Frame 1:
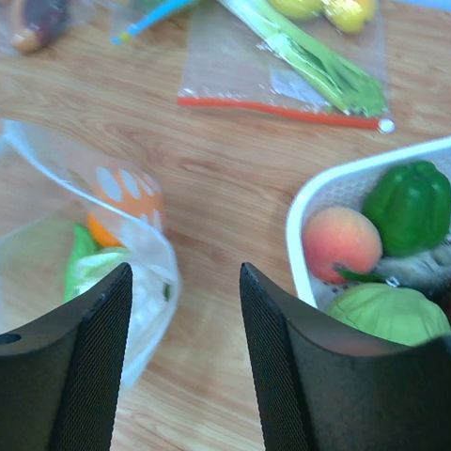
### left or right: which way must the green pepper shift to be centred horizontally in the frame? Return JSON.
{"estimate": "left"}

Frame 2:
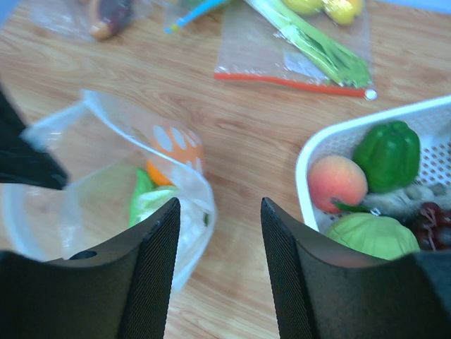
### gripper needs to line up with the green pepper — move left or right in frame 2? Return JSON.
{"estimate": "right"}

